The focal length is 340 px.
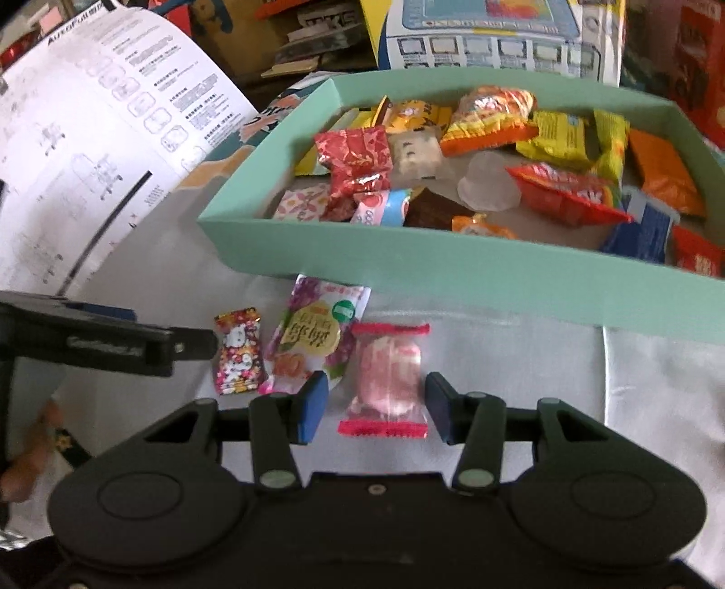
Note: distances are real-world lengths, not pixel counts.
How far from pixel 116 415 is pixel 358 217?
245 mm

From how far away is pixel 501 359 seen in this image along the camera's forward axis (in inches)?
6.70

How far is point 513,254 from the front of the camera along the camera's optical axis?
14.4cm

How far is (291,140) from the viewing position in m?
0.287

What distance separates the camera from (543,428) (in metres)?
0.070

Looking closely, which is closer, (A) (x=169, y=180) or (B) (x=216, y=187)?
(B) (x=216, y=187)

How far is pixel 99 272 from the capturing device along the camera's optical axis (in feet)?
1.064

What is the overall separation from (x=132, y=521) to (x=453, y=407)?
0.086 meters

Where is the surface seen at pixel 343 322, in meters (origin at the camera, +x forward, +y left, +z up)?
(0.196, 0.019, -0.014)

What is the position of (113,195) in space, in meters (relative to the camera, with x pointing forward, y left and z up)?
(0.335, 0.353, 0.139)

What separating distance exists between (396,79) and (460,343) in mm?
286

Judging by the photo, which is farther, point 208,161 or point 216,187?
point 208,161

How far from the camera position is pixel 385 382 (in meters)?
0.142

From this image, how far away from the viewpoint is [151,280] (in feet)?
0.904

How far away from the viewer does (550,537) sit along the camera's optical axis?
0.037 m

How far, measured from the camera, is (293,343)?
0.192 meters

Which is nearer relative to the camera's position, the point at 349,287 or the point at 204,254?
the point at 349,287

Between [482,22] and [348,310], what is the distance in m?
0.355

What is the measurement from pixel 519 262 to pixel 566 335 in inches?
2.32

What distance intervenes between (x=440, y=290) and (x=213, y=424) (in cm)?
14.1

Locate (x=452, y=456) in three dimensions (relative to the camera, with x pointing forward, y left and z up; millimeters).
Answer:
(146, -37, -76)

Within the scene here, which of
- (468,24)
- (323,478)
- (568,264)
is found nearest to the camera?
(323,478)

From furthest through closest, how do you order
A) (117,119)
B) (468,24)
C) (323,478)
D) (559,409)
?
1. (117,119)
2. (468,24)
3. (559,409)
4. (323,478)
